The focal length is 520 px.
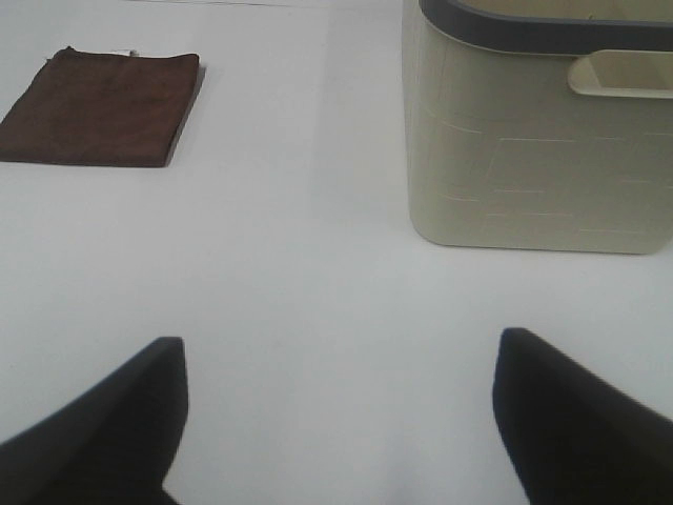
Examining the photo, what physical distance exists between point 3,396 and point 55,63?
377mm

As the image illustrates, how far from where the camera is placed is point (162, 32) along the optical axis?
643mm

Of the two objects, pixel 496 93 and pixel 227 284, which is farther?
pixel 227 284

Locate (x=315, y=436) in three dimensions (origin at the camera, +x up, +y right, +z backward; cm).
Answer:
(-13.3, -1.4, -34.8)

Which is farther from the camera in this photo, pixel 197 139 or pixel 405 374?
pixel 197 139

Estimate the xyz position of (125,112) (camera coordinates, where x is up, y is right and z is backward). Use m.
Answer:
(0.124, -0.213, -0.535)

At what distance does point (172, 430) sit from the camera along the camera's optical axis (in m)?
0.109

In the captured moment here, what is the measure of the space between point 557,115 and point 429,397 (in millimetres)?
202

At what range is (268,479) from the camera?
0.331 meters

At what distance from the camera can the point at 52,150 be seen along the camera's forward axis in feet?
1.628

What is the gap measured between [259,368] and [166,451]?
0.905 ft

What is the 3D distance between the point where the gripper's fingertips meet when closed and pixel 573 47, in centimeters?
23.8

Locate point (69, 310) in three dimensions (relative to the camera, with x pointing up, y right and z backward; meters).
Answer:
(-0.058, -0.202, -0.401)

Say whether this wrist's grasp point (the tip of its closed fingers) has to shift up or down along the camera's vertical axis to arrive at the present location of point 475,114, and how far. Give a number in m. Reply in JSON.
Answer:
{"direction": "up", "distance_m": 0.105}

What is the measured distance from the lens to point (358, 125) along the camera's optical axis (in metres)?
0.546

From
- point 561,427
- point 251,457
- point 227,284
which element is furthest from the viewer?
point 227,284

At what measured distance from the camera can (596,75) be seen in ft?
0.973

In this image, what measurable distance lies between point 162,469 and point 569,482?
2.94 inches

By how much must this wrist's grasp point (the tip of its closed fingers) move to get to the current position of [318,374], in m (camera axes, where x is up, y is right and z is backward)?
(-0.068, -0.013, -0.254)

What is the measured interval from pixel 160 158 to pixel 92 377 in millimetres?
213

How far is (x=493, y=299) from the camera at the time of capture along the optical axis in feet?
1.369

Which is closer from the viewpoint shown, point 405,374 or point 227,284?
point 405,374

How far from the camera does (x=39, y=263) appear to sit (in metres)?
0.427

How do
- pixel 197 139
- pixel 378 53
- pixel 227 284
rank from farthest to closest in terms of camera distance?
pixel 378 53 → pixel 197 139 → pixel 227 284

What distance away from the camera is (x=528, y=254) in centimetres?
44.5

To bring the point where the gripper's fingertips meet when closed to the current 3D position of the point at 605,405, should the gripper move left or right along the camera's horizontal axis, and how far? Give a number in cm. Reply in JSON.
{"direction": "right", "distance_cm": 4.2}

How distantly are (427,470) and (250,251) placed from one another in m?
0.214
